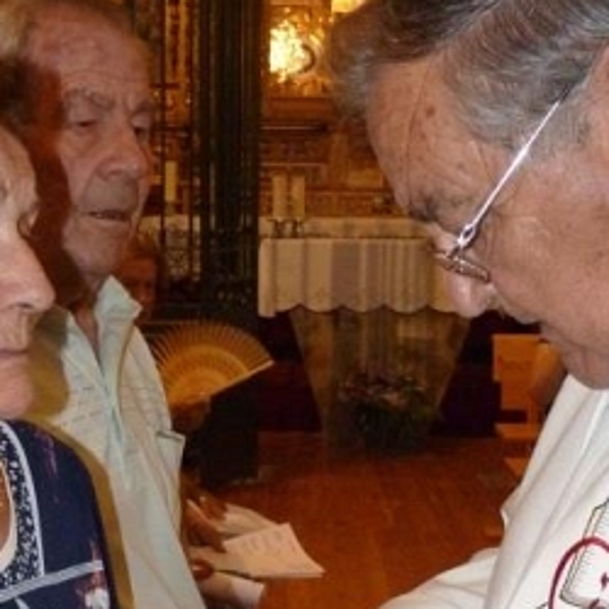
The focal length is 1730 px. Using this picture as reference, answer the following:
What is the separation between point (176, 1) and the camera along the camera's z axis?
11873mm

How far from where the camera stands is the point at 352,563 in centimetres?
757

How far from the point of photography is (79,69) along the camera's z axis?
2.81 metres

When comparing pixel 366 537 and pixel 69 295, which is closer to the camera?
pixel 69 295

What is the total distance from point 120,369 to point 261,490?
6.30 meters

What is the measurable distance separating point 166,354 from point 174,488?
2.67m

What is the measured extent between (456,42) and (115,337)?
149 centimetres

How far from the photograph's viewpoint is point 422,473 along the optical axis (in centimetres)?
978

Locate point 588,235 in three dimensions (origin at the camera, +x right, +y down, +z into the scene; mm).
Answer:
(254, -62, 1561)

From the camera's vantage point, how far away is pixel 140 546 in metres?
2.83

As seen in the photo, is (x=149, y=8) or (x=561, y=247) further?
(x=149, y=8)

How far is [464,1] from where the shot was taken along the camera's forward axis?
153cm

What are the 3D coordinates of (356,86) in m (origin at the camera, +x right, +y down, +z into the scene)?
(0.05, -0.21, 1.67)

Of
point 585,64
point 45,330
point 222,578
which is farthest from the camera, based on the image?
point 222,578

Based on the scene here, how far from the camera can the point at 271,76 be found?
39.4 feet

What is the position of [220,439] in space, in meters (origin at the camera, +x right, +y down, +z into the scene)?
(-0.45, 0.72, 9.22)

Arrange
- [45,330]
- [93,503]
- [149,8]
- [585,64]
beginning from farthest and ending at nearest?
[149,8]
[45,330]
[93,503]
[585,64]

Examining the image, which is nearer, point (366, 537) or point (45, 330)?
point (45, 330)

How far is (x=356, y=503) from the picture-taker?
895cm

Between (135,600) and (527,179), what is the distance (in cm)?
147

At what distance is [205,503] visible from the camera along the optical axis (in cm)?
543

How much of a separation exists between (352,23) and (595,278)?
33 centimetres

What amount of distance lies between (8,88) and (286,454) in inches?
335
